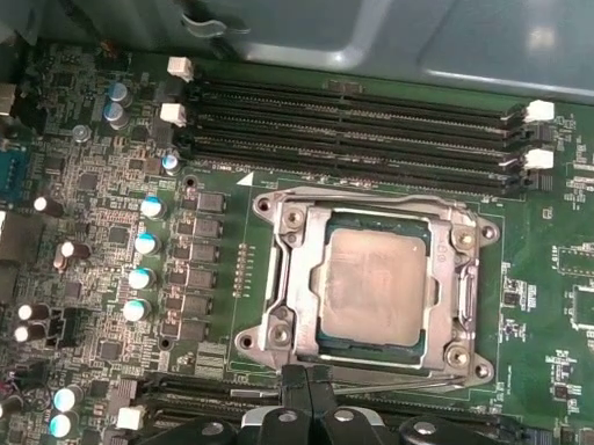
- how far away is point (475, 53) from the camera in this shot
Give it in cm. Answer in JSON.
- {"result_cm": 18.0}
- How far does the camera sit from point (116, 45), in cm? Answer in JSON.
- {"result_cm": 19.7}
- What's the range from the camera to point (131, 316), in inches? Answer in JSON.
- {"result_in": 6.8}
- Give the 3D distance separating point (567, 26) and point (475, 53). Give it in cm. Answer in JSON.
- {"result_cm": 3.2}
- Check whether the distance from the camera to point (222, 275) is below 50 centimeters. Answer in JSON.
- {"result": true}
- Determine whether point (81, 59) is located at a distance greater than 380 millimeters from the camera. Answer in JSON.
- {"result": false}
